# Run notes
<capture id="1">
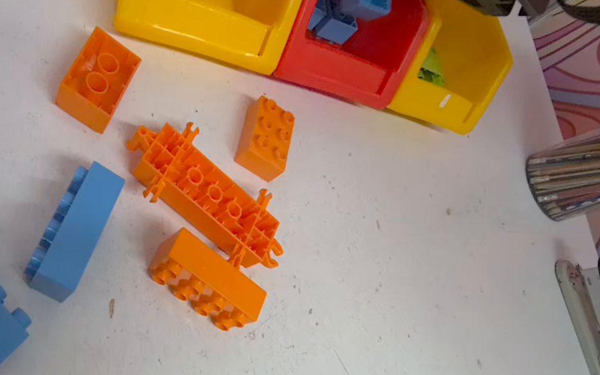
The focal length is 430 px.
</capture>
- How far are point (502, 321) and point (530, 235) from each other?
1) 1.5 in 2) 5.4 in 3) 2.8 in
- 2) 5.4 in
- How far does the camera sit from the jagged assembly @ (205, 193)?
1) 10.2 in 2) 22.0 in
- 1) 10.2 in
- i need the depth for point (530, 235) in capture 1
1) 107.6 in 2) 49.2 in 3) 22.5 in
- 3) 22.5 in
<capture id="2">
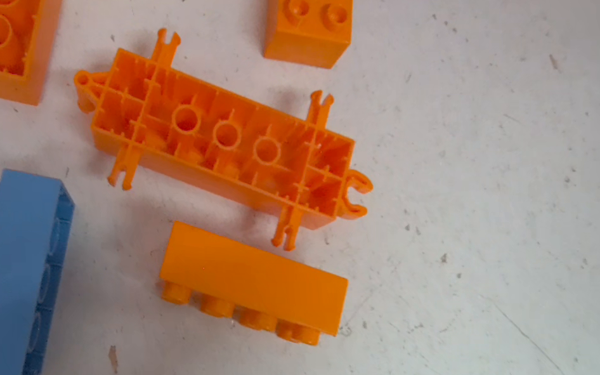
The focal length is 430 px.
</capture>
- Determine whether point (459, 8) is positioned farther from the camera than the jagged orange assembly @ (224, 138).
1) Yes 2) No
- 1) Yes
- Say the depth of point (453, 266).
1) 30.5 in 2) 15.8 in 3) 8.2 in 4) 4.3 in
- 3) 8.2 in
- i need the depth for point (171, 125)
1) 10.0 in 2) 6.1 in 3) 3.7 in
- 2) 6.1 in
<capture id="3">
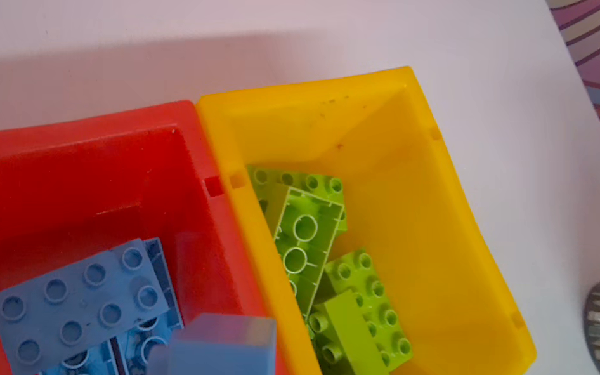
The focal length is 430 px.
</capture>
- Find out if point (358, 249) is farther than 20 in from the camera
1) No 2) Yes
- 1) No
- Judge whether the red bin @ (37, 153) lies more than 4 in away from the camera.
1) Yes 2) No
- 1) Yes
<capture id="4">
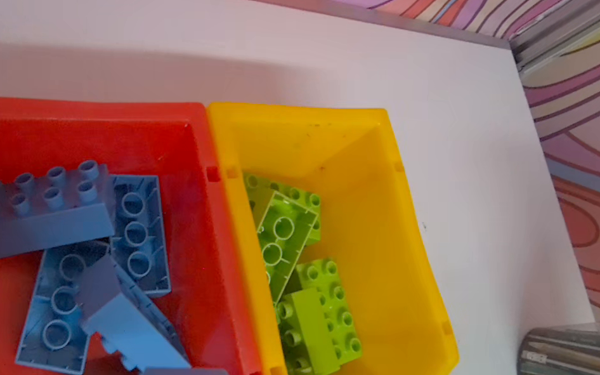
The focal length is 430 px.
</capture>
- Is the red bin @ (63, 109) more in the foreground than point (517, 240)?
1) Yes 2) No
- 1) Yes
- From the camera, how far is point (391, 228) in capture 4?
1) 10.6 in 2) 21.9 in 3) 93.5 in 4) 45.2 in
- 1) 10.6 in
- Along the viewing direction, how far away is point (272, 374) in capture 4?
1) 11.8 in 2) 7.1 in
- 2) 7.1 in
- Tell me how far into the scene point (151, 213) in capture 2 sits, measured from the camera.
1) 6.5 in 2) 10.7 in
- 1) 6.5 in
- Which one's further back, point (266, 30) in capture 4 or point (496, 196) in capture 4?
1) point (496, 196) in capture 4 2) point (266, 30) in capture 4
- 1) point (496, 196) in capture 4
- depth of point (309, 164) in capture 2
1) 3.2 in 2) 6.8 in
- 2) 6.8 in
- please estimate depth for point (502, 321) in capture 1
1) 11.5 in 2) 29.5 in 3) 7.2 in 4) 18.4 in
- 4) 18.4 in
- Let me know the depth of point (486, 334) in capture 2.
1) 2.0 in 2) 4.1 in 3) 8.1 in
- 3) 8.1 in
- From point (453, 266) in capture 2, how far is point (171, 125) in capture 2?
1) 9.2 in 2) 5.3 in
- 2) 5.3 in
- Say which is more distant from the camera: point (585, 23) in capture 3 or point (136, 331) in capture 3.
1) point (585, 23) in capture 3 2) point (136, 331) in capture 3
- 1) point (585, 23) in capture 3
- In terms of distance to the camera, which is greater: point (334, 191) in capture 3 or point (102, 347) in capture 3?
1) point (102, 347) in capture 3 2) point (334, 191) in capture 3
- 2) point (334, 191) in capture 3
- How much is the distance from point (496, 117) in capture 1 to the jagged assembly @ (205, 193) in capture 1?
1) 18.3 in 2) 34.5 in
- 1) 18.3 in
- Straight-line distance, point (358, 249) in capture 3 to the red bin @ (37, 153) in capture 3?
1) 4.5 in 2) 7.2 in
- 2) 7.2 in
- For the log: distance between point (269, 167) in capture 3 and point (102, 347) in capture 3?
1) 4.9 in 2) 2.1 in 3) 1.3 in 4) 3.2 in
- 1) 4.9 in
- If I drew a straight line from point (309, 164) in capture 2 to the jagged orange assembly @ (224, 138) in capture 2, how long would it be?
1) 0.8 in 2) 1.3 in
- 2) 1.3 in
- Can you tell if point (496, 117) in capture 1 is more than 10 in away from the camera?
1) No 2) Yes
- 2) Yes
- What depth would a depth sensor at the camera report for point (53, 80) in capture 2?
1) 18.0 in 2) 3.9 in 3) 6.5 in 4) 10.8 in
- 3) 6.5 in
